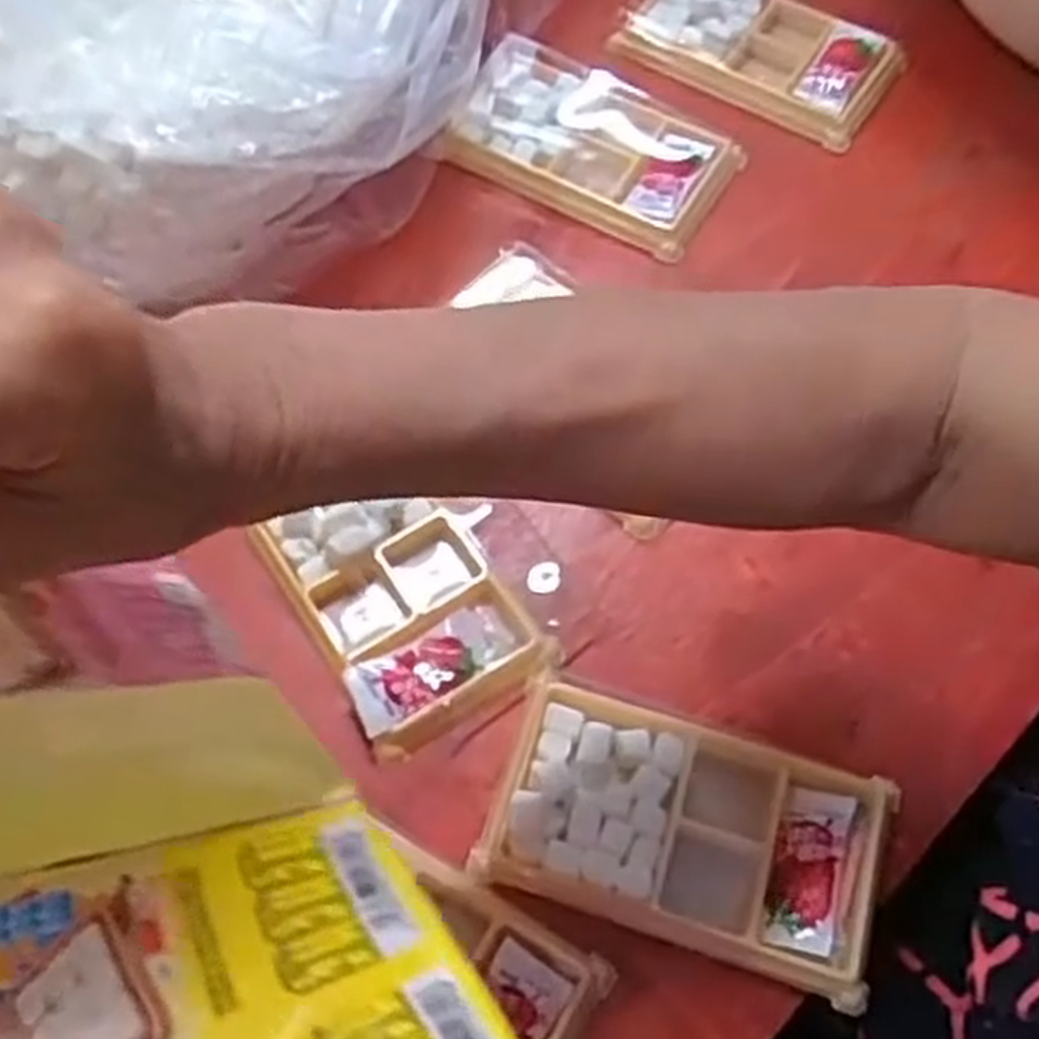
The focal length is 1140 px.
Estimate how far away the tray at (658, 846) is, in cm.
40.6
